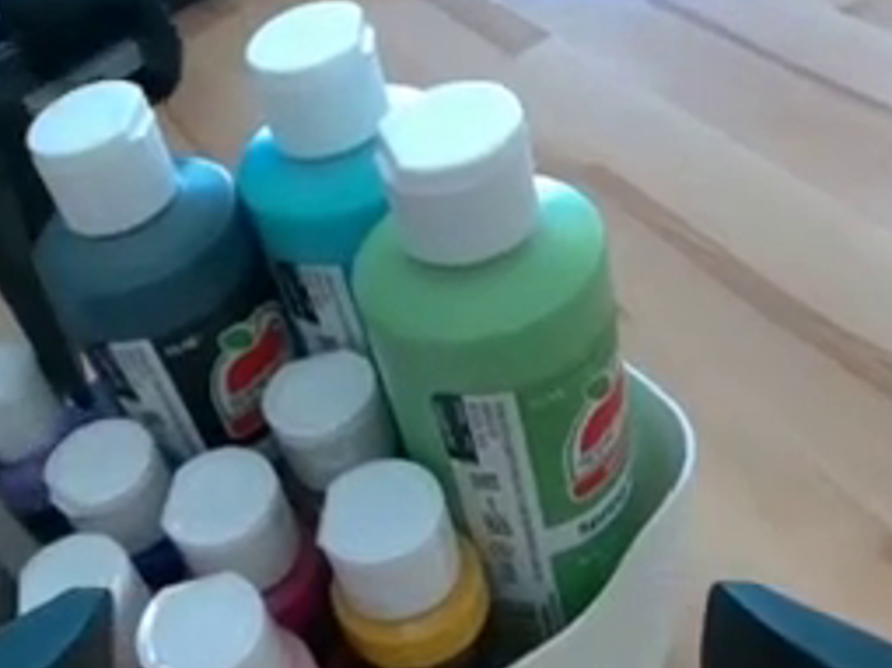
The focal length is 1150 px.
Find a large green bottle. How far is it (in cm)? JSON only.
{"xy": [480, 278], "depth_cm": 20.9}
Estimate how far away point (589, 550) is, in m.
0.255
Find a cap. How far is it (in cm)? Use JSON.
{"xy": [456, 162], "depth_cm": 19.4}
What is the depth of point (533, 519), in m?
0.243
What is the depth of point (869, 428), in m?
0.337
